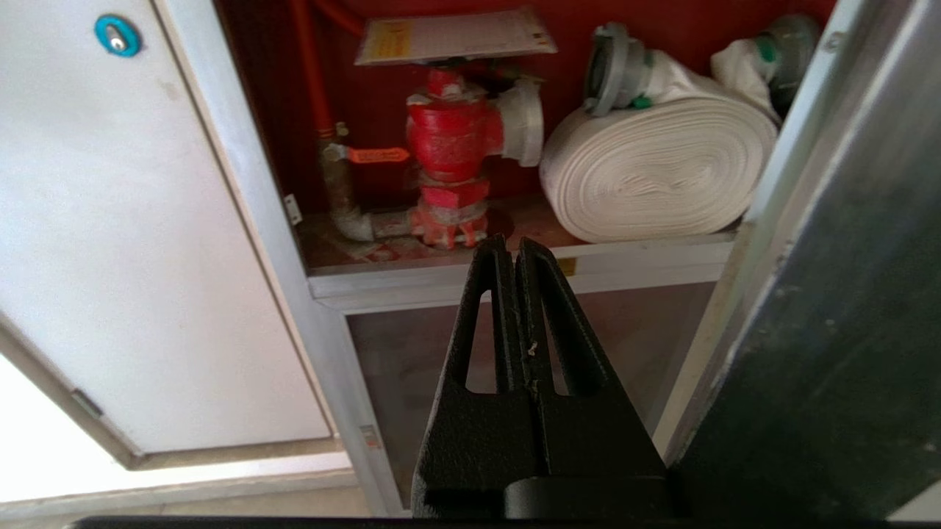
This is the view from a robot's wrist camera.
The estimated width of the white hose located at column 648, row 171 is 26.7cm.
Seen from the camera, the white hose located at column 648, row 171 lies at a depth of 61.2cm.
